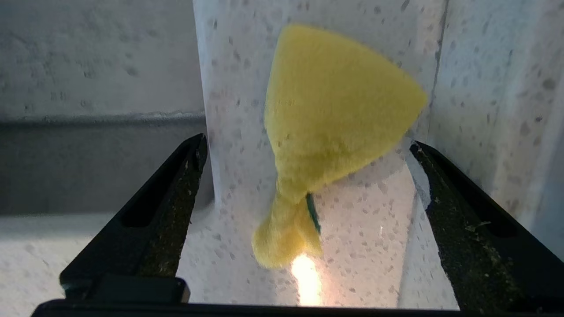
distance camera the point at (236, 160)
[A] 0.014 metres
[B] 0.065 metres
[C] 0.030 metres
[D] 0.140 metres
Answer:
D
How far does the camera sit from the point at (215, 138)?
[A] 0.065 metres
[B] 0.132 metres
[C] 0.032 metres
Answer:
B
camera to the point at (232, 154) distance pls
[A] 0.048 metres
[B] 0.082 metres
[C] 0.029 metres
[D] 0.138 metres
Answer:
D
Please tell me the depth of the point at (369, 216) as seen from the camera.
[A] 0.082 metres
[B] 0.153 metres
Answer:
B
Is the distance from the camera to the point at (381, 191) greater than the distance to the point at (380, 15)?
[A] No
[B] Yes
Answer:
B
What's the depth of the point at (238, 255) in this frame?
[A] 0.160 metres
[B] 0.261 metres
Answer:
A
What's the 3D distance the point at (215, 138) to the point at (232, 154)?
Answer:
0.012 metres.
